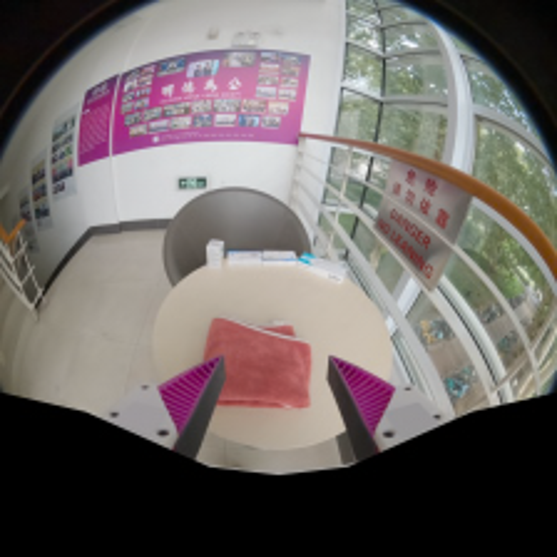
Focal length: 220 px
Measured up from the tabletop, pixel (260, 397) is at 2.3 inches.
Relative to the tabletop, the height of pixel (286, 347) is 1.4 inches.
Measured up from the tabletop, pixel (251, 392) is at 2.3 inches.
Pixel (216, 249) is 2.2 inches above the tabletop.
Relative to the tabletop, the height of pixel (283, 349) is 1.5 inches.
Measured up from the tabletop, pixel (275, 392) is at 2.2 inches.
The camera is 16.2 inches above the tabletop.
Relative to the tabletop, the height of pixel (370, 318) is 0.0 inches.
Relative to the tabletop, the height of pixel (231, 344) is 2.0 inches.
